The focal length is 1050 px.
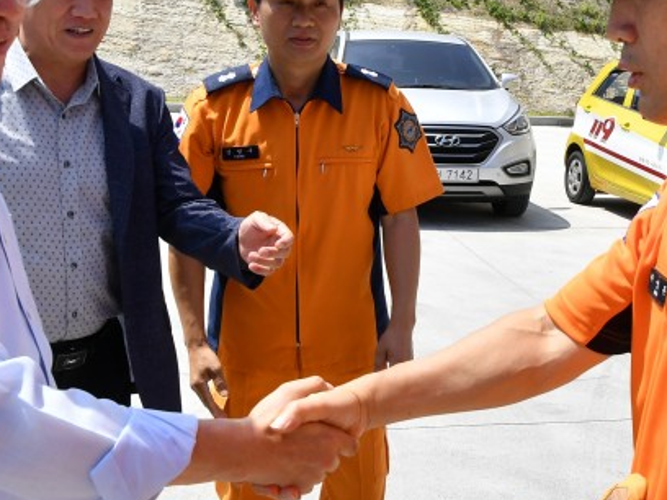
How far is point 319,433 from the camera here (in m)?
2.20

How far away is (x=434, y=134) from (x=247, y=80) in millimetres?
6551

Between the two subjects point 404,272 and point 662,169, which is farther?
point 662,169

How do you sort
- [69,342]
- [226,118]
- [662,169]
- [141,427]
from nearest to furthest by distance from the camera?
[141,427], [69,342], [226,118], [662,169]

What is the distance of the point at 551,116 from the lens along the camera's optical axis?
19441 mm

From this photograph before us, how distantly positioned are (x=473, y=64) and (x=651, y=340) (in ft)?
31.5

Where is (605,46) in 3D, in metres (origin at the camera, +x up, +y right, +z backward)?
(4.35, 5.83, -22.04)

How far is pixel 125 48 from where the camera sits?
20.3 metres

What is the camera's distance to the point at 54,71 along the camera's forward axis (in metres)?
2.92

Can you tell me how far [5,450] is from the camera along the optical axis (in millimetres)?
1569

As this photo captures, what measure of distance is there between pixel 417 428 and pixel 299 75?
7.45 feet

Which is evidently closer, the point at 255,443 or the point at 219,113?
the point at 255,443

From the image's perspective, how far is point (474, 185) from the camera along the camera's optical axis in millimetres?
9949

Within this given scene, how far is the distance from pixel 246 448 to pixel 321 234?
5.02 ft

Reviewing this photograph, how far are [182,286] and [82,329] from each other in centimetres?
57

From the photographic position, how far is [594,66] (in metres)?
21.4

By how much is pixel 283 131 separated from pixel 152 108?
0.47 m

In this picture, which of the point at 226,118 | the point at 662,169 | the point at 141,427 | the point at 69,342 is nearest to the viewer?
the point at 141,427

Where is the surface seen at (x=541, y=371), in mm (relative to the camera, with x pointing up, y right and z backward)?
(-240, 413, -2068)

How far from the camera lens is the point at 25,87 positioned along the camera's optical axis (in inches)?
114

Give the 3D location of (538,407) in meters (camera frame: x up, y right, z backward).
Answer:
(-0.81, 1.06, -5.41)

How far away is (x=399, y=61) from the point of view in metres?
10.9

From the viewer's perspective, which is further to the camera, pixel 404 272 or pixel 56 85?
pixel 404 272
